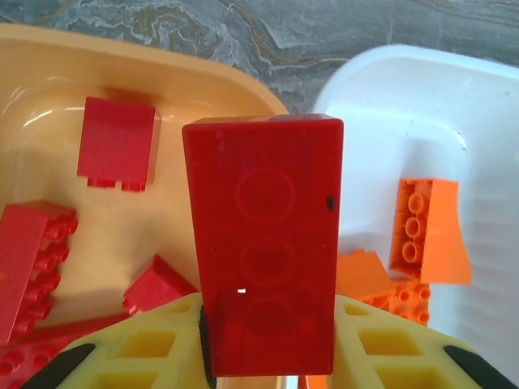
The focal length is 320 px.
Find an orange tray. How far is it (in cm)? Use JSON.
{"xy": [122, 53], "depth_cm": 12.5}
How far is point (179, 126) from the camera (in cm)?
18.6
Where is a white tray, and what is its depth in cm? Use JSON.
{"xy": [422, 90], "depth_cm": 18.0}
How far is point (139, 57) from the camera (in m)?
0.127
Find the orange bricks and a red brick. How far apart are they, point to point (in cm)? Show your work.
Orange bricks: pixel (426, 235), depth ~ 18.9 cm
Red brick: pixel (263, 235), depth ~ 6.9 cm
Offset across the image ~ 9.8 cm
Depth offset = 18.9 - 6.9 = 12.0 cm
Total distance = sqrt(offset across the image**2 + depth offset**2) = sqrt(9.8**2 + 12.0**2) = 15.5 cm
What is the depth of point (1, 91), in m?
0.140
